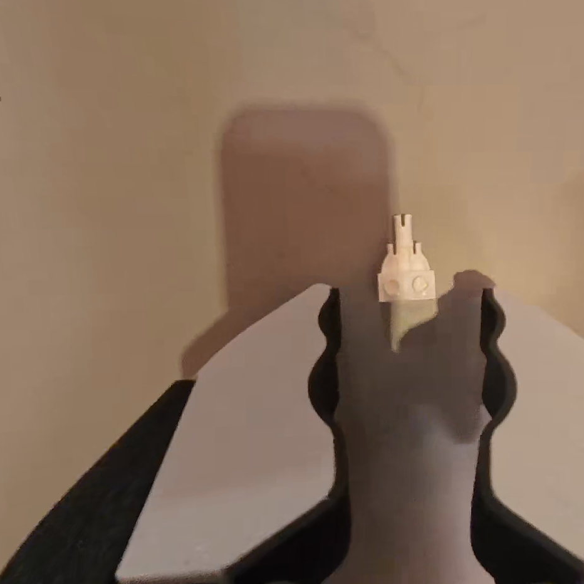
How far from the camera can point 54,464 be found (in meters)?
0.169

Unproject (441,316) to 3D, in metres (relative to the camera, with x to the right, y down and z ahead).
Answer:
(0.046, 0.007, 0.146)

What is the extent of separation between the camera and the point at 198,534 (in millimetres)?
69

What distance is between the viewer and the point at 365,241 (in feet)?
0.489

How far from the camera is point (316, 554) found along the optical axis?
70mm

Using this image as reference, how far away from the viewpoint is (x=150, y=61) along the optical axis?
0.521 feet

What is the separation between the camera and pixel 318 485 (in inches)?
2.86

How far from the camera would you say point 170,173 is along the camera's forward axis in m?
0.159

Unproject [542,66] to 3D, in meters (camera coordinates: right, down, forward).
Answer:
(0.073, -0.066, 0.137)

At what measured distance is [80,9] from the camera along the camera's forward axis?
16.2 cm

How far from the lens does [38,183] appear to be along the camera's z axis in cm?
16.6

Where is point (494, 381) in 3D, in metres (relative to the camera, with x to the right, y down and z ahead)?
(0.041, 0.018, 0.094)
